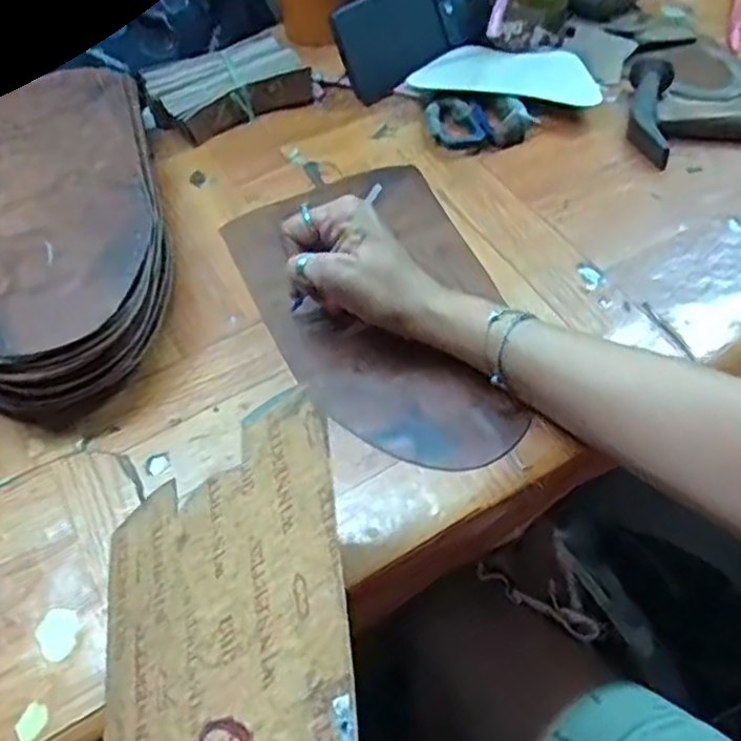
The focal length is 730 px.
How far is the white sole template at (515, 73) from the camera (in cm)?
62.6
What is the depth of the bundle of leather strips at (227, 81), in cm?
65.8
